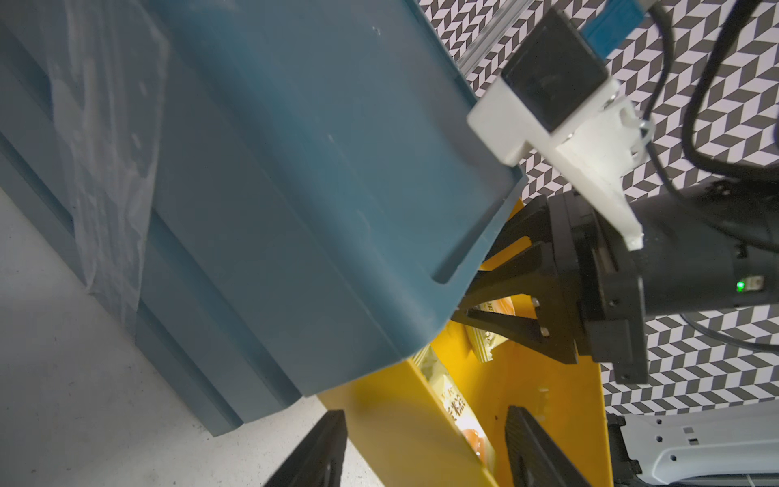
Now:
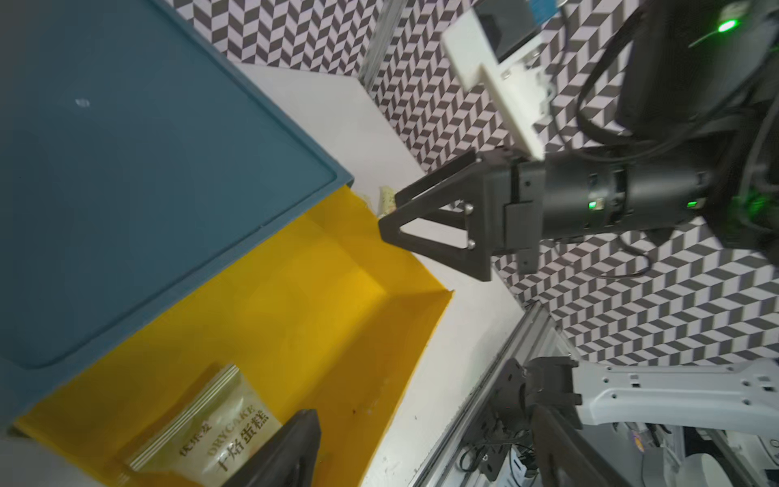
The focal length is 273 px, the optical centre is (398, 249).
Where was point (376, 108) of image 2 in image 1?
hidden
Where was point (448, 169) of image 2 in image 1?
moved
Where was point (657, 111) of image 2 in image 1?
out of view
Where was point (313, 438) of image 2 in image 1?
on the gripper
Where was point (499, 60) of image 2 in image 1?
moved
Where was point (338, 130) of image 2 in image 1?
hidden
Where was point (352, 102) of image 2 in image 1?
hidden
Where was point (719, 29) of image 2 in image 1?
out of view
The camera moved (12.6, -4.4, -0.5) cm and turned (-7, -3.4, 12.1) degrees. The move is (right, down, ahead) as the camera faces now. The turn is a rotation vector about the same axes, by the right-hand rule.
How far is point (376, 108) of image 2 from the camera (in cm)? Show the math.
Same point in image 1: hidden, so can't triangulate
Estimated depth ≈ 74.9 cm
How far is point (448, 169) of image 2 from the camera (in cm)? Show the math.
Same point in image 1: it moved, so can't triangulate
Estimated depth ≈ 18.8 cm
